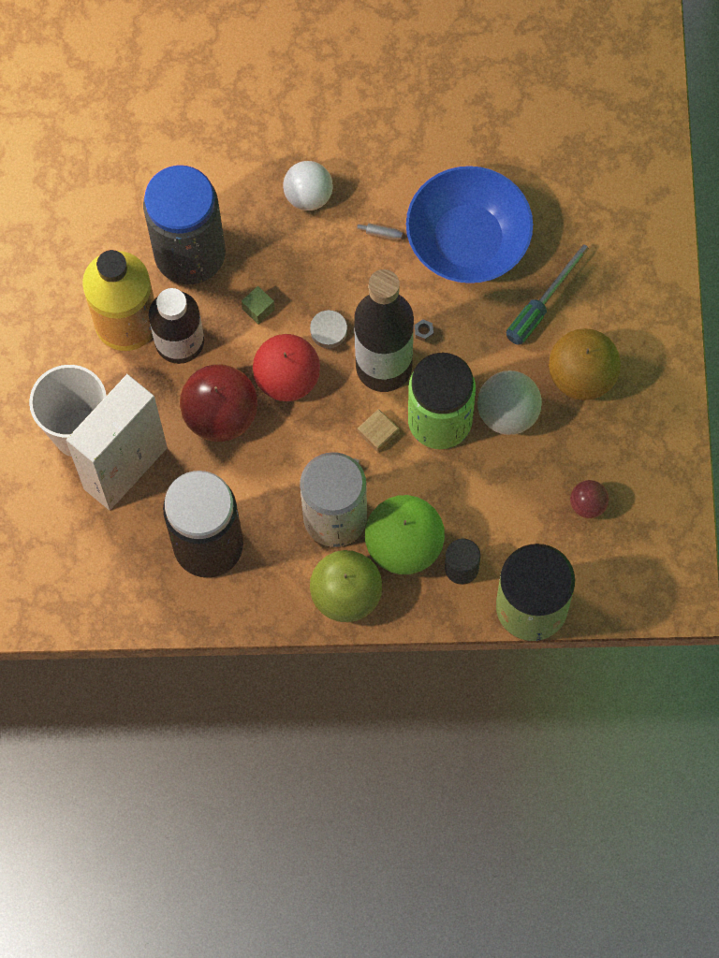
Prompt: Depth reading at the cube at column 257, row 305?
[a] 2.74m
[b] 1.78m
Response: [a] 2.74m

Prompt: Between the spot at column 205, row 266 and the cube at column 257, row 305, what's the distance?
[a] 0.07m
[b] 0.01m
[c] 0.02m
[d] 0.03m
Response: [a] 0.07m

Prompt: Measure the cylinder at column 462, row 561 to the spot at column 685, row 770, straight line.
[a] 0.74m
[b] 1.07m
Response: [a] 0.74m

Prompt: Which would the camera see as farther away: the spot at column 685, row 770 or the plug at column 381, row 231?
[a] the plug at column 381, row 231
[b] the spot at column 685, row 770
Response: [b] the spot at column 685, row 770

